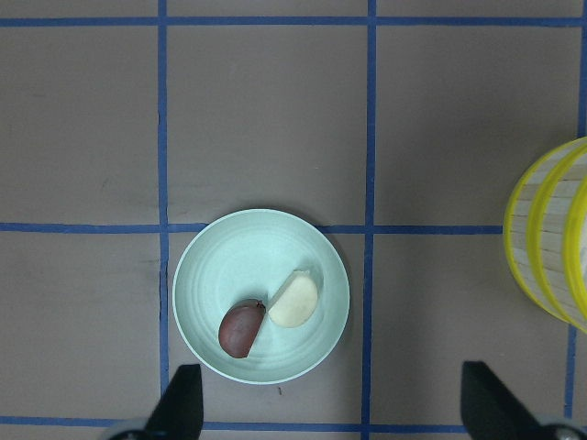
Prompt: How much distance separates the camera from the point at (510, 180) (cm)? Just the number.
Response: 49.0

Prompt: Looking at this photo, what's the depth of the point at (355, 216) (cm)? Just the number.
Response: 49.9

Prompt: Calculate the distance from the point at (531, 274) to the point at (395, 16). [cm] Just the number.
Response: 31.4

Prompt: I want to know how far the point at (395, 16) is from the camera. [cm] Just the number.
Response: 47.3

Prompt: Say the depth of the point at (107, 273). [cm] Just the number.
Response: 51.4

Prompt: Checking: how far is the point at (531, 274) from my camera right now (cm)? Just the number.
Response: 44.7

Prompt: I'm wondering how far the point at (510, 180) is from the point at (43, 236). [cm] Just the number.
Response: 55.1

